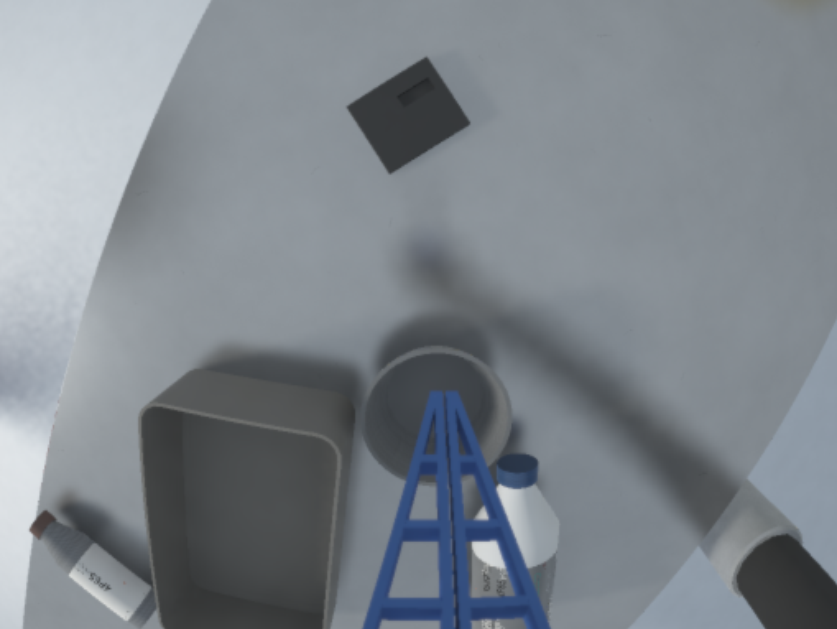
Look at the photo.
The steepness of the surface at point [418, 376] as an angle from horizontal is 0 degrees.
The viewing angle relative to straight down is 13 degrees.
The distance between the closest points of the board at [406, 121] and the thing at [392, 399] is 11.8 centimetres.
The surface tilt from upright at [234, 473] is 90 degrees.
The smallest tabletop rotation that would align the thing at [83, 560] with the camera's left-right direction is 39 degrees.
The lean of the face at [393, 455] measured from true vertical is 14 degrees.
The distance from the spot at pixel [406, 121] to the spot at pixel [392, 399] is 20.0 centimetres.
